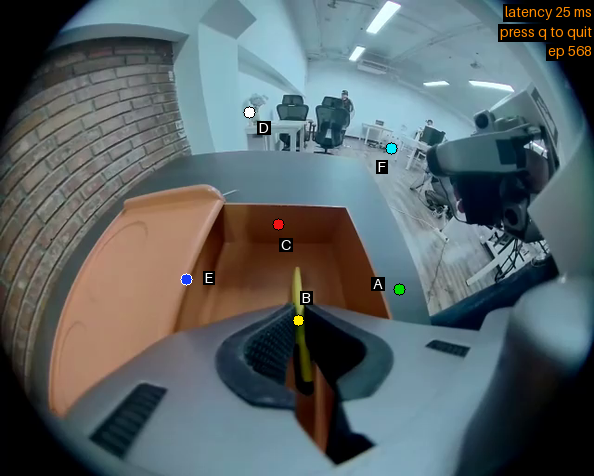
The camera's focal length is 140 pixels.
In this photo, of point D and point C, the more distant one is point D.
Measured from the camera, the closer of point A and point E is point E.
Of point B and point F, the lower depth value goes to point B.
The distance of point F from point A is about 243 inches.
